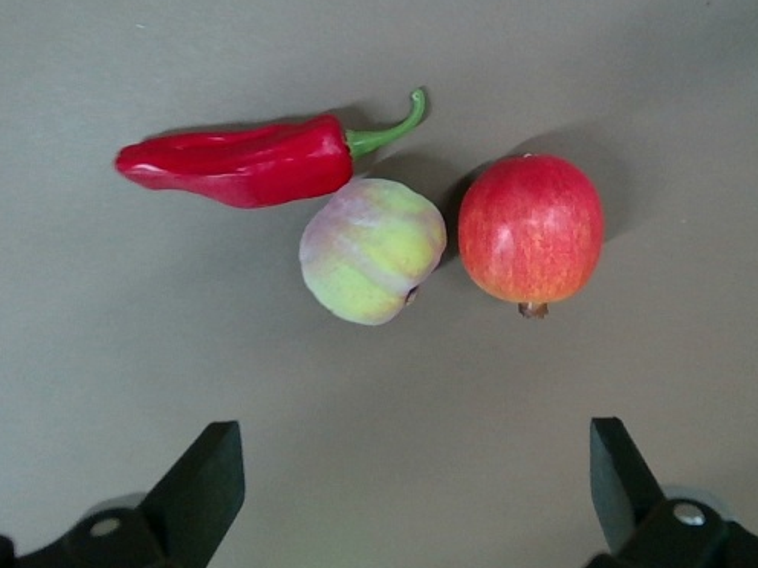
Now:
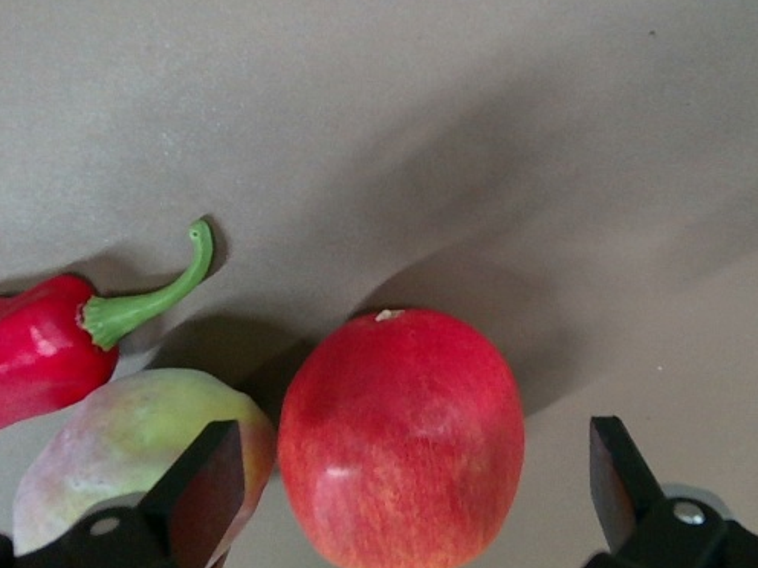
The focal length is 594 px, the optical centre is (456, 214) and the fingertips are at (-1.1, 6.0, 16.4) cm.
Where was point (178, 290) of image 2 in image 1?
[401, 130]
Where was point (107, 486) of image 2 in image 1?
[373, 223]
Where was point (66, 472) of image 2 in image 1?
[348, 215]
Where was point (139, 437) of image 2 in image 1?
[388, 203]
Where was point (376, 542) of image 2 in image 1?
[525, 266]
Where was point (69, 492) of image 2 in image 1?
[351, 225]
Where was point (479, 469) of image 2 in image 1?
[585, 234]
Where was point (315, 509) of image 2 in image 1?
[493, 245]
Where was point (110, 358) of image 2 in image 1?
[352, 169]
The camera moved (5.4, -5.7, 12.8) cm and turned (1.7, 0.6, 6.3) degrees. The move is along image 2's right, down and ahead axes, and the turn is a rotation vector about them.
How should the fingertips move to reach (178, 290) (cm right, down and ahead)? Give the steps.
In image 1: (401, 130)
Lens distortion: small
Without the rotation = (401, 130) rotated by (-1.7, -0.6, -6.3) degrees = (387, 155)
Disparity in x = 387 - 178 = 209 px
Pixels from centre = 387 - 456 = -69 px
Depth = (focal length · move right - pixels from centre · move ahead) / disparity = (594 · 5.4 - (-69) · 12.8) / 209 = (3207.6 - (-883.2)) / 209 = 4090.8 / 209 = 19.6 cm
Right of the camera = (x - centre x) · depth / focal length = (178 - 456) · 19.6 / 594 = -9.2 cm
Down from the camera = (y - centre y) · depth / focal length = (290 - 214) · 19.6 / 594 = 2.5 cm
From the fingertips = (right, down, depth) - fingertips = (-9.2, 2.5, 19.6) - (-1.1, 6.0, 16.4) = (-8.1, -3.5, 3.2) cm
Would the fingertips close on that exact spot? no
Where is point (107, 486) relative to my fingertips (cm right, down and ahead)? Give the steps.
In image 1: (373, 223)
Lens distortion: small
Without the rotation = (373, 223) rotated by (-1.7, -0.6, -6.3) degrees = (369, 250)
Disparity in x = 369 - 107 = 262 px
Pixels from centre = 369 - 456 = -87 px
Depth = (focal length · move right - pixels from centre · move ahead) / disparity = (594 · 5.4 - (-87) · 12.8) / 262 = (3207.6 - (-1113.6)) / 262 = 4321.2 / 262 = 16.5 cm
Right of the camera ≈ -9.8 cm
Down from the camera ≈ 7.7 cm
From the fingertips = (right, down, depth) - fingertips = (-9.8, 7.7, 16.5) - (-1.1, 6.0, 16.4) = (-8.7, 1.7, 0.1) cm
Would the fingertips close on that exact spot? no
